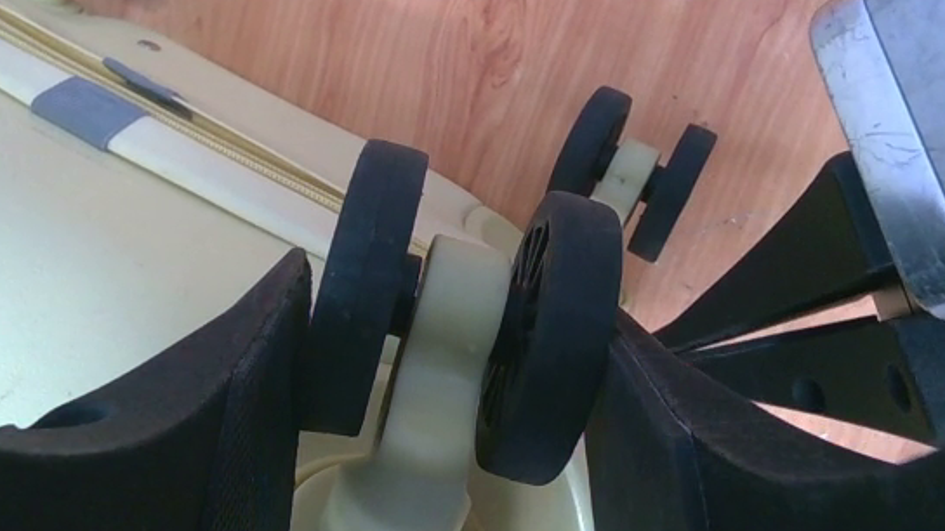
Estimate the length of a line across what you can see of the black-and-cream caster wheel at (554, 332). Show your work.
Real size: about 4.8 cm
Edges: (516, 481), (589, 201)
Apparent size = sqrt((589 - 516)^2 + (481 - 201)^2) = 289 px
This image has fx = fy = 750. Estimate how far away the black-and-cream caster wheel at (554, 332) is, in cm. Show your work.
Distance from the camera = focal length * real size / apparent size = 750 * 4.8 / 289 = 12.5 cm
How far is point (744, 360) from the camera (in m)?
0.18
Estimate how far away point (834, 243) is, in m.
0.14
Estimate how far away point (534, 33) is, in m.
0.35
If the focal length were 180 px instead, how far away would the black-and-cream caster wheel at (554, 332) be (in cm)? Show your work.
Distance from the camera = focal length * real size / apparent size = 180 * 4.8 / 289 = 3.0 cm
